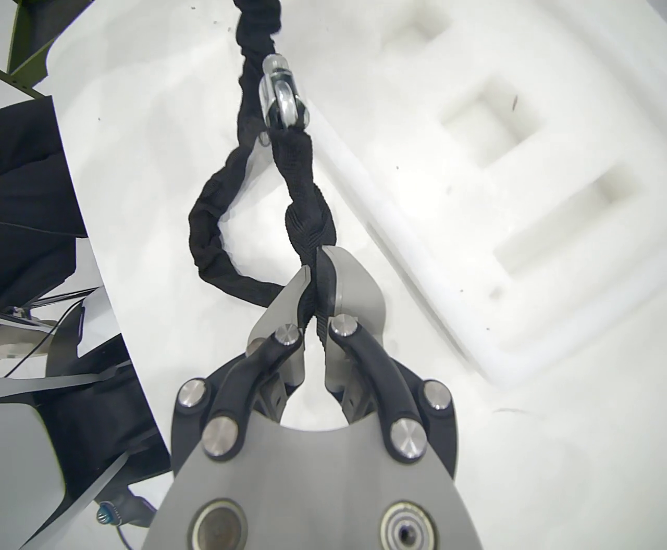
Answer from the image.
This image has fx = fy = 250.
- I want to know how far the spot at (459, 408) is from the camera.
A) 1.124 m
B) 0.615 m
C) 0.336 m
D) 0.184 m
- D
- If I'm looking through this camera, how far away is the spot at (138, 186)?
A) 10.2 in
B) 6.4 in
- A
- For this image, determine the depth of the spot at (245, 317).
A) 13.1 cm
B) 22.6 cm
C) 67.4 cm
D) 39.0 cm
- B
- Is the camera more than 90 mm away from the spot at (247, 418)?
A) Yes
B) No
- B
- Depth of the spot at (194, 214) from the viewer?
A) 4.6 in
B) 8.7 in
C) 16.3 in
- B
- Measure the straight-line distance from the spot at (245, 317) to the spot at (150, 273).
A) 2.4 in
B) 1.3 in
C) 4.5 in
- C
